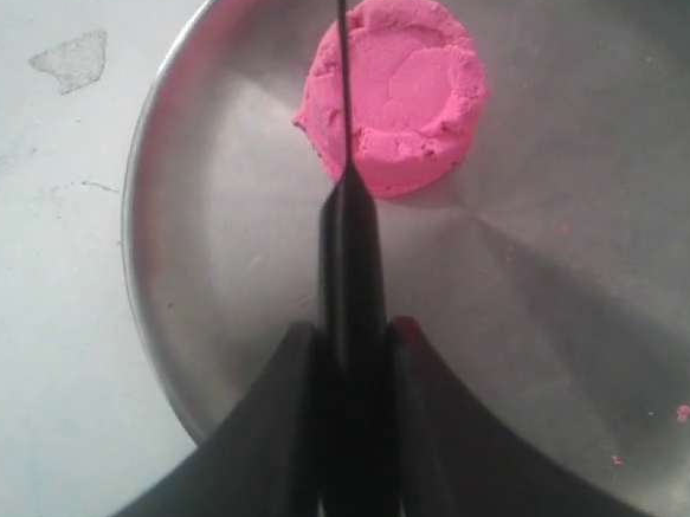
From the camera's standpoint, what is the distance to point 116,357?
0.219 meters

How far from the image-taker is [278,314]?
220 mm

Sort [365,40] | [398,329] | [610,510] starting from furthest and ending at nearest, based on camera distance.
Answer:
1. [365,40]
2. [398,329]
3. [610,510]

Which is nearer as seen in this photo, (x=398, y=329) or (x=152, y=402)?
(x=398, y=329)

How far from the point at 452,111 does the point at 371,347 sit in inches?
4.33

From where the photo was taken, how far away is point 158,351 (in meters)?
0.213

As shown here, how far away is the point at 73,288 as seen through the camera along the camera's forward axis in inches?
8.78

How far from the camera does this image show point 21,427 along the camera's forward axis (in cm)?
21.5

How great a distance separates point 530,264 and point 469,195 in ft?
0.116

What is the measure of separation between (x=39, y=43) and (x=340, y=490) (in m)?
0.226

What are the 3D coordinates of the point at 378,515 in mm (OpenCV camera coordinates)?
(6, 45, 104)

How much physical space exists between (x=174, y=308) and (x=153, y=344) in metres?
0.015

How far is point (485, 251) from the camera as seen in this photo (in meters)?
0.225

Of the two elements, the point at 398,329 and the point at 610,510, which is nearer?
the point at 610,510

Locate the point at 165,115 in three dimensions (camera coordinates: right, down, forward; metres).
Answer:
(-0.071, -0.056, 0.228)

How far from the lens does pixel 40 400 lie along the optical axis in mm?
216

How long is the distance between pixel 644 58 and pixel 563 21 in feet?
0.118

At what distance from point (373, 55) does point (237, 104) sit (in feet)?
0.203

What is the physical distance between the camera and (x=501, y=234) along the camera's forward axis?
0.742ft

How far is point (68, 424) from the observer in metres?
0.215

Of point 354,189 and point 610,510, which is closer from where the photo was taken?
point 610,510

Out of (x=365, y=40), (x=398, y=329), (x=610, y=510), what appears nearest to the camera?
(x=610, y=510)

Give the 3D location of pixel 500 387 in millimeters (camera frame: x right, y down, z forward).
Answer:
(57, 48, 218)
